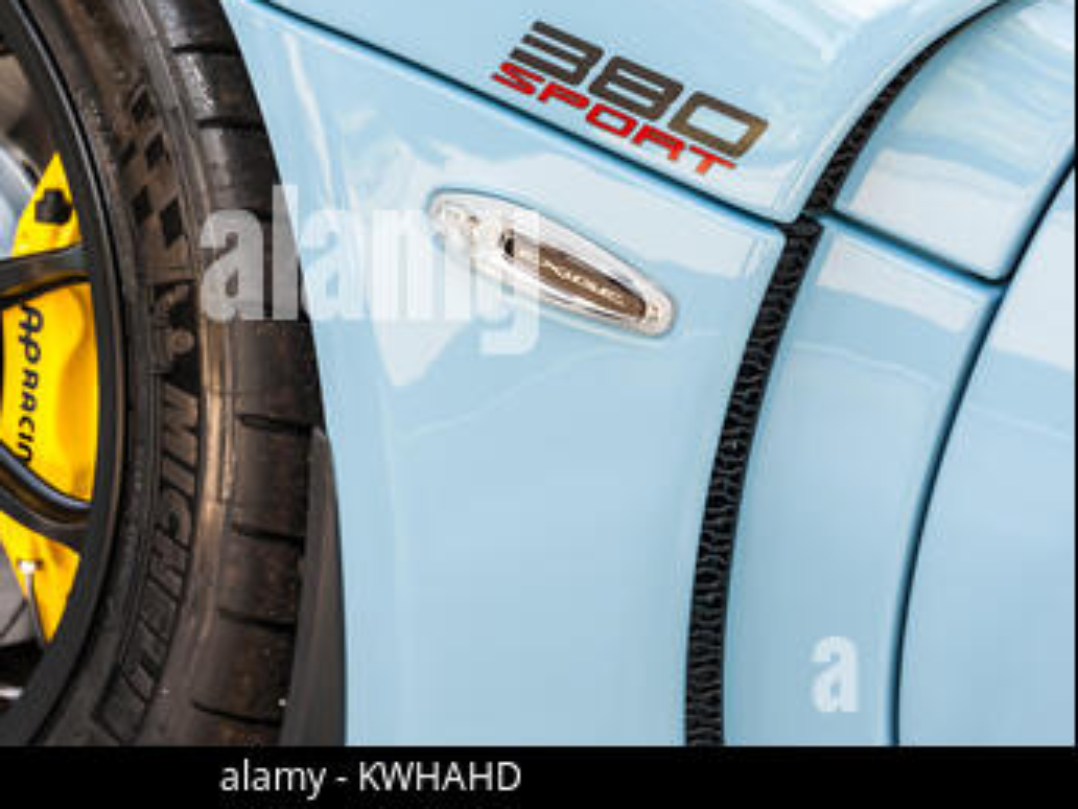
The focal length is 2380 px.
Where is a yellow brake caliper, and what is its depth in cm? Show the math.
Position in the image: (48, 396)
Endpoints: (48, 634), (54, 164)
Apparent size = √((54 - 48)² + (634 - 164)²) = 470 px
Physical size ≈ 22.7 cm
Distance from the camera = focal length × physical size / apparent size = 2380 × 22.7 / 470 = 114.9 cm
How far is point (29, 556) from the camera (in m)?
1.181
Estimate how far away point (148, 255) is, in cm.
100.1
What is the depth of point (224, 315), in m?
0.981
